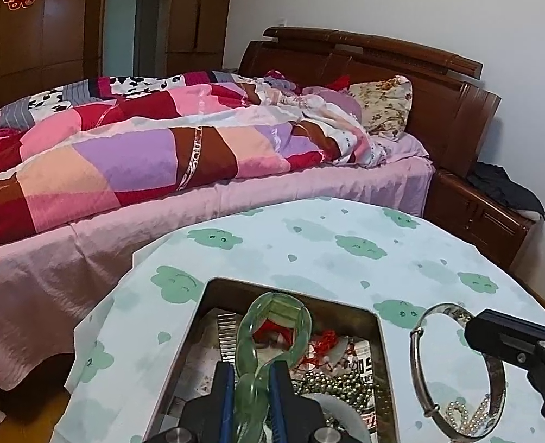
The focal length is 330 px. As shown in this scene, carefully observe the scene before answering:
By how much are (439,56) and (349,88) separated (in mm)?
560

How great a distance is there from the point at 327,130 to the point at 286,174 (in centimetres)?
35.4

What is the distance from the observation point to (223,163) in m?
0.90

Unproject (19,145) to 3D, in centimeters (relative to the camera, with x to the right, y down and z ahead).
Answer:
(-74.9, -27.6, 78.7)

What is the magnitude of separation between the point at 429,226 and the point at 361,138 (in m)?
0.80

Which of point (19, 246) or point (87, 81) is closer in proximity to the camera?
point (19, 246)

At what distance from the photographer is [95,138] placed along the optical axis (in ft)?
2.51

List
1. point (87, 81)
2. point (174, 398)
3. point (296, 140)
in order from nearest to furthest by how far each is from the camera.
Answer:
point (174, 398), point (296, 140), point (87, 81)

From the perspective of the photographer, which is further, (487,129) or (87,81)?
(87,81)

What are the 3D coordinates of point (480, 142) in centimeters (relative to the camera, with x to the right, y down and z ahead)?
(101.3, -43.4, 138.4)

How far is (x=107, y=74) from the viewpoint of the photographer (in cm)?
319.9

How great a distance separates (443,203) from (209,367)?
4.926 ft

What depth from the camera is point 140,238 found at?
71.9 cm

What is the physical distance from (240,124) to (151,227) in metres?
0.52

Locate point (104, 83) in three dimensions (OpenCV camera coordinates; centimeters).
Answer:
(-95.8, -86.9, 169.2)

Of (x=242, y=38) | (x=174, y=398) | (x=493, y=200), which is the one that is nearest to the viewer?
(x=174, y=398)

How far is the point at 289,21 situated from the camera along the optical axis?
2469mm

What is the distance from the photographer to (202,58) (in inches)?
122.59

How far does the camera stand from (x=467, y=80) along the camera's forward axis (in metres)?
1.48

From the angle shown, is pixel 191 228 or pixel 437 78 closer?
pixel 191 228

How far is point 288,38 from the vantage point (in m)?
2.36

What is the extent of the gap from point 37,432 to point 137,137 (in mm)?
850

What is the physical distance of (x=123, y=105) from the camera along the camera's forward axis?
978 millimetres
